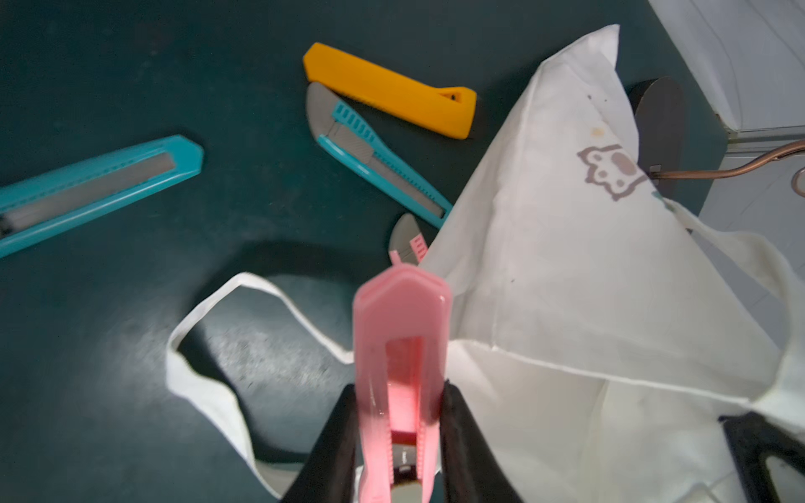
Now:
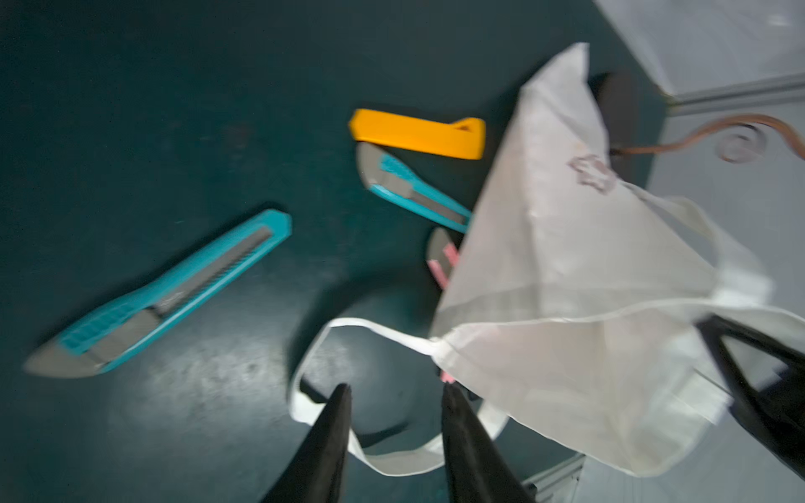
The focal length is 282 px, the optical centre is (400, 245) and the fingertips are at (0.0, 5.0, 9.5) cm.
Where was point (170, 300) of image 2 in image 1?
[27, 214]
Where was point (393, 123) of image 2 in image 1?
[359, 69]
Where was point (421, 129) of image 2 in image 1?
[395, 84]
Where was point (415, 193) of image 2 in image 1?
[375, 160]
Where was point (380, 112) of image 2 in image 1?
[344, 52]
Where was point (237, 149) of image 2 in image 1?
[148, 55]
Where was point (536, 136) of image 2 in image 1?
[542, 111]
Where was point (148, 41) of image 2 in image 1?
out of view
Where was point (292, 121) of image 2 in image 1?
[230, 39]
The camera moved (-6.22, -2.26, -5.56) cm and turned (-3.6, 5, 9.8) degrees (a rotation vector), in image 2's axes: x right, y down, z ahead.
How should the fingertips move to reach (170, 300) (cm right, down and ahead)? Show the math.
In image 1: (27, 214)
Lens distortion: small
Corrected for the turn = (27, 214) rotated by (3.6, -5, -9.8) degrees = (-52, 266)
Disparity in x = -52 - 170 = -222 px
Pixels from centre = -52 - 400 = -452 px
Depth = (focal length * move right - pixels from centre * move ahead) / disparity = (282 * (-6.22) - (-452) * (-5.56)) / (-222) = (-1754.04 - 2513.12) / (-222) = -4267.16 / (-222) = 19.2 cm
Right of the camera ~ -15.7 cm
Down from the camera ~ 3.5 cm
Offset = (right, down, depth) - fingertips = (-15.7, 3.5, 19.2) - (0.0, 5.0, 9.5) = (-15.7, -1.5, 9.7) cm
Would the fingertips close on that exact spot? no
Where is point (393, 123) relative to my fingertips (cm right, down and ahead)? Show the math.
In image 1: (359, 69)
Lens distortion: small
Corrected for the turn = (359, 69) rotated by (3.6, -5, -9.8) degrees = (298, 52)
Disparity in x = 298 - 393 = -95 px
Pixels from centre = 298 - 400 = -102 px
Depth = (focal length * move right - pixels from centre * move ahead) / disparity = (282 * (-6.22) - (-102) * (-5.56)) / (-95) = (-1754.04 - 567.12) / (-95) = -2321.16 / (-95) = 24.4 cm
Right of the camera ~ -0.6 cm
Down from the camera ~ -9.9 cm
Offset = (right, down, depth) - fingertips = (-0.6, -9.9, 24.4) - (0.0, 5.0, 9.5) = (-0.6, -14.9, 14.9) cm
Would the fingertips close on that exact spot? no
